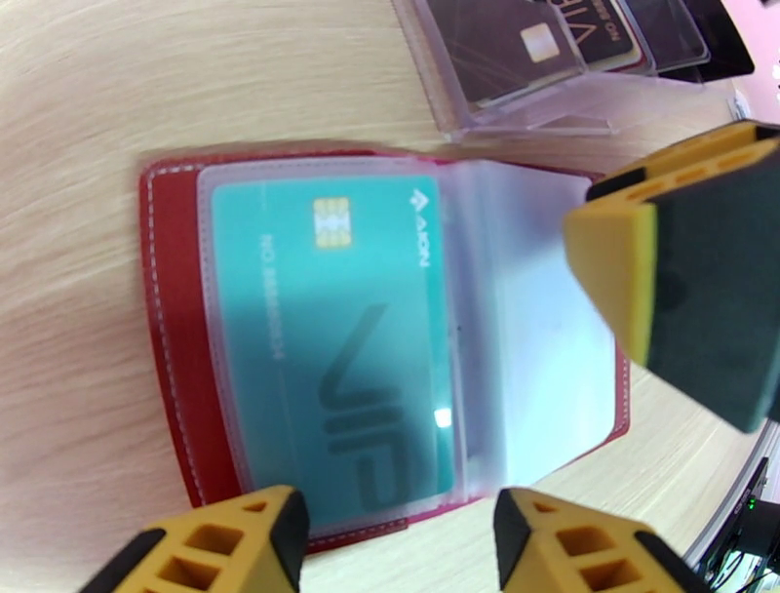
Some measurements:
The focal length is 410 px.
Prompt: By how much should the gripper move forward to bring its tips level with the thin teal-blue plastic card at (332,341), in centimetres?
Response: It's 2.0 centimetres.

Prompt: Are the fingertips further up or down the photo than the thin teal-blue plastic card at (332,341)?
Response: In the photo, the fingertips appear further down.

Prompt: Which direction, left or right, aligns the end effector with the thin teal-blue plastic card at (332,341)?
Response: left

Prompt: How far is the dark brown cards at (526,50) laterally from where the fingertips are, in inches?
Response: Around 1.4 inches to the right.

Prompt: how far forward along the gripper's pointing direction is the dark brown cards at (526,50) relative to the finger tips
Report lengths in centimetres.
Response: It's 5.5 centimetres.

